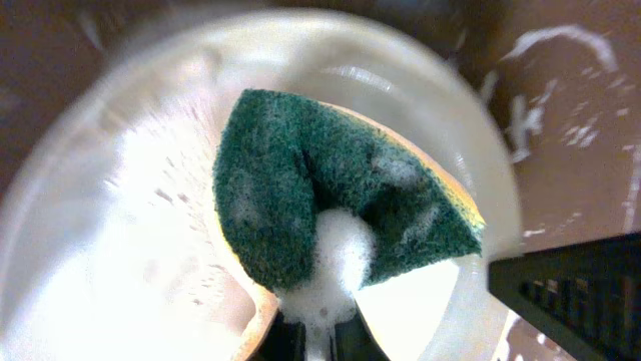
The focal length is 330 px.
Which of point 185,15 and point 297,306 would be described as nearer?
point 297,306

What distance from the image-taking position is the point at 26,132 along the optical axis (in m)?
0.096

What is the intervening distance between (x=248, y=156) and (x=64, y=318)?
0.085 m

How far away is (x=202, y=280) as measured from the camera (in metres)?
0.118

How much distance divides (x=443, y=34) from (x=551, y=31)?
7.2cm

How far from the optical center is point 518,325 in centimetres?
18.2

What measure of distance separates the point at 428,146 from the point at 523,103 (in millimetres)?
74

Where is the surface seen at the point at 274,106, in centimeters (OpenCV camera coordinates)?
(-1.2, -2.0, 8.6)

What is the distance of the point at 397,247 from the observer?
3.21 inches

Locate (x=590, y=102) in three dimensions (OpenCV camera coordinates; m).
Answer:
(0.156, -0.045, 0.186)

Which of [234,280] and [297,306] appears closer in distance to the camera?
[297,306]

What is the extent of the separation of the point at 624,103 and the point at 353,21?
18.7 centimetres

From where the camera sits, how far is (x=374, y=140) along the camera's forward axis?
0.280 ft

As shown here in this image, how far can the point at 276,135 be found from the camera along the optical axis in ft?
0.274

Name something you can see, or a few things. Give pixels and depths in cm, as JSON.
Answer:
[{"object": "sudsy plate", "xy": [90, 250], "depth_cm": 10.5}, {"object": "green sponge", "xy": [331, 201], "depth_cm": 8.3}]

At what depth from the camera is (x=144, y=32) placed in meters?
0.104

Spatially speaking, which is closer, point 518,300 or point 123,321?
point 123,321

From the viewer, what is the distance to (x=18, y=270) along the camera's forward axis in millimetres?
99
